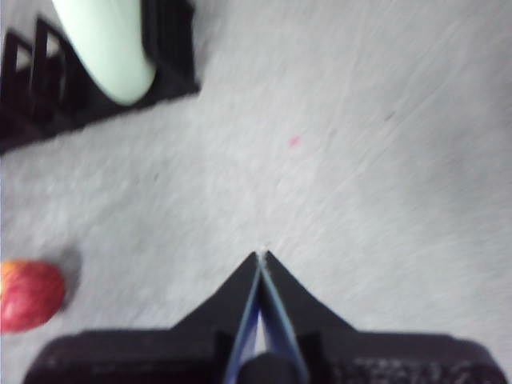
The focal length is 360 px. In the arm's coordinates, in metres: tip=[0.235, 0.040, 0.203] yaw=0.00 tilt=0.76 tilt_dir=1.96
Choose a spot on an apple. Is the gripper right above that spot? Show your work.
Apple: at (28, 295)
Going straight down, the gripper lands at: (337, 290)
Error right in the picture ≈ -0.294 m
Error up in the picture ≈ -0.005 m
Picture right, in the arm's axes = (cos(yaw), sin(yaw)) = (cos(0.00), sin(0.00)) = (1.000, 0.000)
Picture up, in the arm's axes = (-sin(yaw), cos(yaw)) = (0.000, 1.000)
Move = error right × picture right + error up × picture up = -0.294 × (1.000, 0.000) + (-0.005) × (0.000, 1.000) = (-0.294, -0.005) m
Target = tip + move = (0.235, 0.040) + (-0.294, -0.005) = (-0.059, 0.035) m
Distance to move = √((-0.294)² + (-0.005)²) = 0.294 m
Lined up (within 0.02 m)? 0.294 ≥ 0.02, so no
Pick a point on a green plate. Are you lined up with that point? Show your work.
Green plate: at (105, 44)
Going straight down, the gripper lands at: (337, 290)
Error right in the picture ≈ -0.150 m
Error up in the picture ≈ 0.181 m
Picture right, in the arm's axes = (cos(yaw), sin(yaw)) = (cos(0.00), sin(0.00)) = (1.000, 0.000)
Picture up, in the arm's axes = (-sin(yaw), cos(yaw)) = (0.000, 1.000)
Move = error right × picture right + error up × picture up = -0.150 × (1.000, 0.000) + 0.181 × (0.000, 1.000) = (-0.150, 0.181) m
Target = tip + move = (0.235, 0.040) + (-0.150, 0.181) = (0.085, 0.221) m
Distance to move = √((-0.150)² + 0.181²) = 0.235 m
Lined up (within 0.02 m)? 0.235 ≥ 0.02, so no
